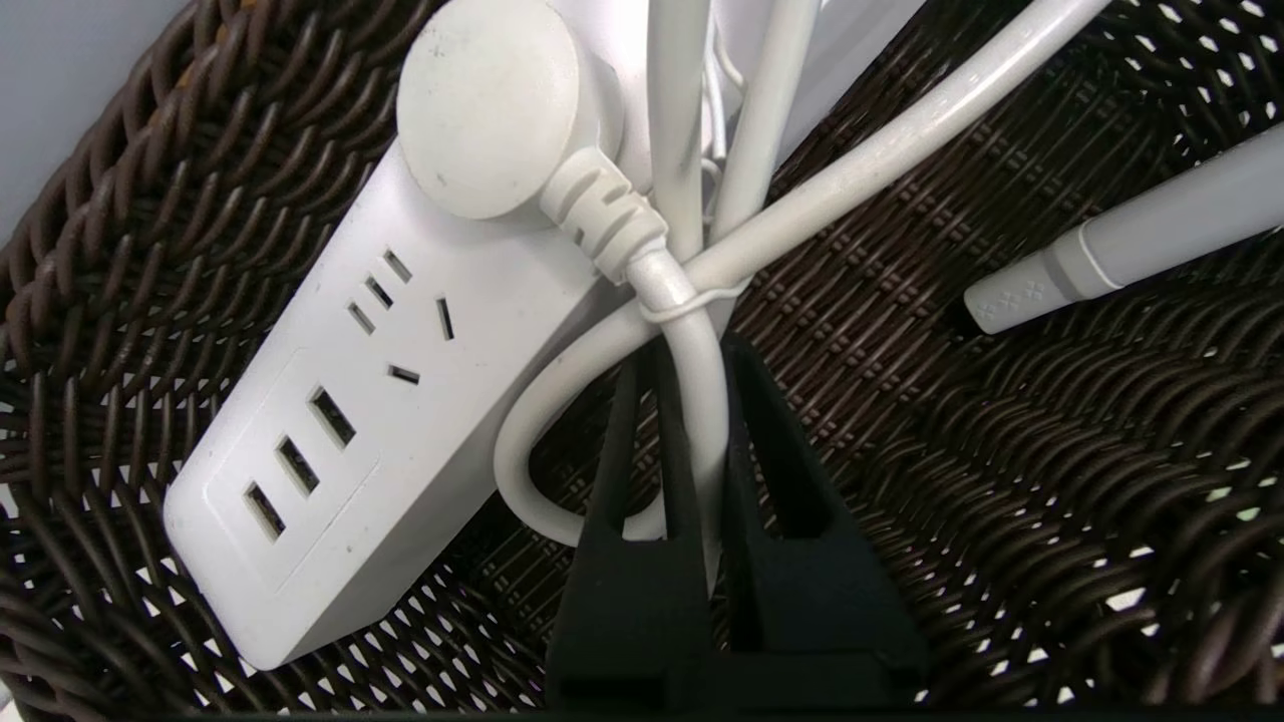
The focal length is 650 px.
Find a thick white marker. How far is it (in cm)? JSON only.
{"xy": [1134, 252], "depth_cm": 12.7}
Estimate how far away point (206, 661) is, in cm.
14.6
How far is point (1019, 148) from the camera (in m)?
0.170
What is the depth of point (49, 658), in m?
0.129
